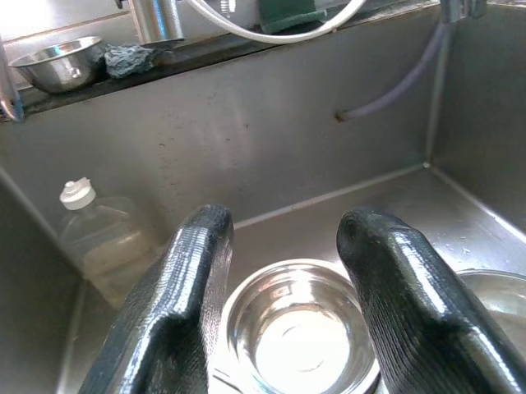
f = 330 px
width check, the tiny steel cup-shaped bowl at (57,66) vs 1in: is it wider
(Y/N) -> Y.
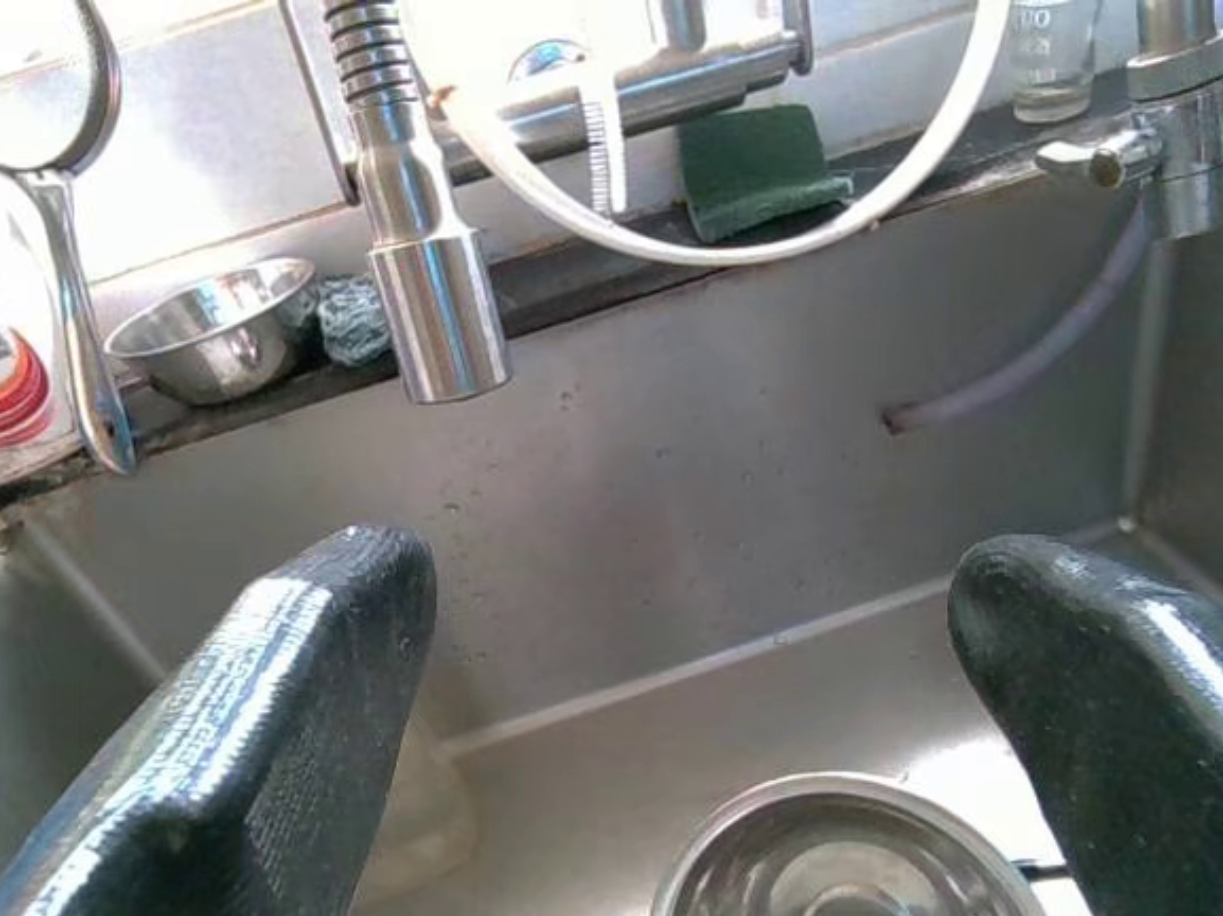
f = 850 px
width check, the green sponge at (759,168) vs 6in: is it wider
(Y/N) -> N.
